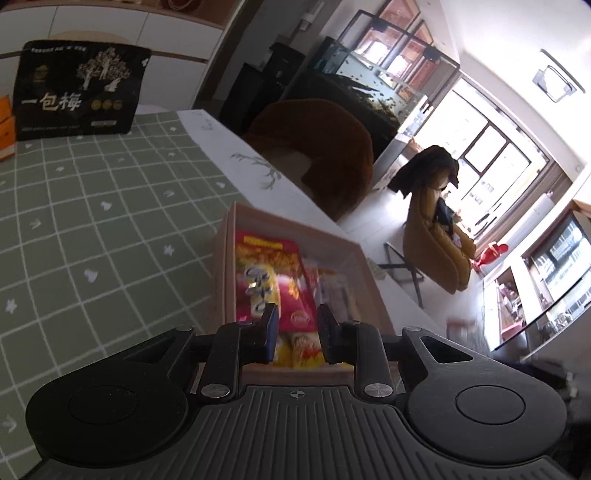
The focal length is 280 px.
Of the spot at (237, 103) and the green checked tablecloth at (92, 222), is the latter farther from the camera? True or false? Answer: false
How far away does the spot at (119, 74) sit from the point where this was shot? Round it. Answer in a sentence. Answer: In this image, the depth of the spot at (119, 74) is roughly 33 cm.
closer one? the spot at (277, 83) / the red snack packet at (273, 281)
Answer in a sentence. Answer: Of the spot at (277, 83) and the red snack packet at (273, 281), the shallower in depth is the red snack packet at (273, 281).
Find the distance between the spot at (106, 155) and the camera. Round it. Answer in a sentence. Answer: The image puts the spot at (106, 155) at a depth of 34 cm.
